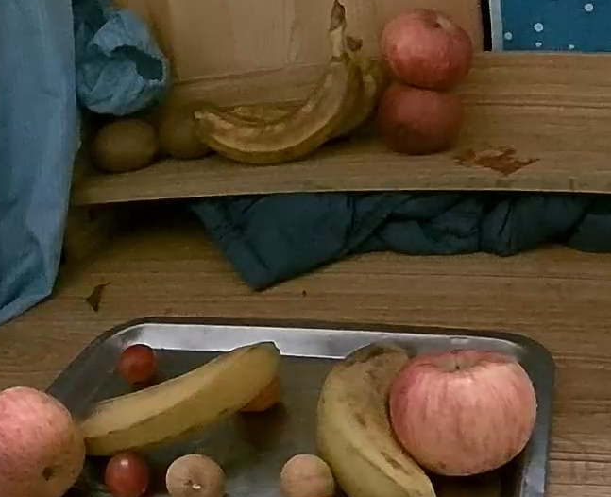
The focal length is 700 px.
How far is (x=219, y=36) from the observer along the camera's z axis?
0.653 metres

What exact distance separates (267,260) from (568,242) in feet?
0.755

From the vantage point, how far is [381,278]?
1.721 ft

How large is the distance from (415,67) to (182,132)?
8.65 inches

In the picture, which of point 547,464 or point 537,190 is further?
point 537,190

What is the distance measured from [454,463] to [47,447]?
197 mm

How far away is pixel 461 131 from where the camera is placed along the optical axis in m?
0.585

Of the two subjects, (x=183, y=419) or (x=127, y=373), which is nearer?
(x=183, y=419)

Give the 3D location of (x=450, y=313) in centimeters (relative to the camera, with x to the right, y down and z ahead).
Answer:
(9.7, 4.2, 46.6)

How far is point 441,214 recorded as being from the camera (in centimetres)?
53.7

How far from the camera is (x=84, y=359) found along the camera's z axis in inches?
18.00

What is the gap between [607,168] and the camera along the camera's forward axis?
485 mm

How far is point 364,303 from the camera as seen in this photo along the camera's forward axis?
0.495 meters

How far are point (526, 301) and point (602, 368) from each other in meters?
0.089

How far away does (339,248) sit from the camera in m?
0.551

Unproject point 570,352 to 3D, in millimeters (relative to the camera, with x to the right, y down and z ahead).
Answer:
(160, 60, 403)

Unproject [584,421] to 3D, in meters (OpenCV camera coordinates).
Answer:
(0.147, 0.089, 0.346)

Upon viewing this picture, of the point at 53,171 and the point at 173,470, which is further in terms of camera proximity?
the point at 53,171

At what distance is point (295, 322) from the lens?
0.454m

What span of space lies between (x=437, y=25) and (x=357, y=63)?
0.076 metres

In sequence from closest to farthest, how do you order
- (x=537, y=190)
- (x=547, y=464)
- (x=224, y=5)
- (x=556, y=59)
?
1. (x=547, y=464)
2. (x=537, y=190)
3. (x=556, y=59)
4. (x=224, y=5)

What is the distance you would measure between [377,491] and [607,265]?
29.0 centimetres

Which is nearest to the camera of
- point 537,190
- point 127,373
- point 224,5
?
point 127,373
